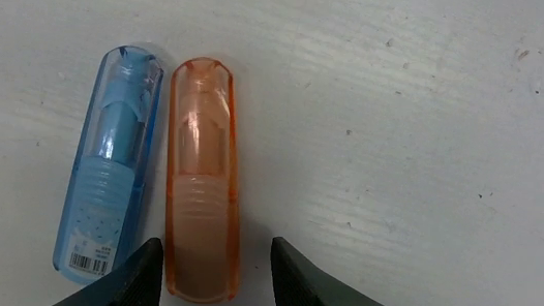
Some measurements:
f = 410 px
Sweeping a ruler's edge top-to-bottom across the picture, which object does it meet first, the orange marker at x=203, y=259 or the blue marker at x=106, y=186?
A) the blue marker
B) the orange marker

A)

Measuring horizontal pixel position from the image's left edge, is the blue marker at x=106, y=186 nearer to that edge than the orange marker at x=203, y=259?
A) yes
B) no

A)

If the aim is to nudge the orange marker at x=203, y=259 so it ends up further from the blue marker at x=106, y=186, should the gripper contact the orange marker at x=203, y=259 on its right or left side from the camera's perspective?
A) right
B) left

B)

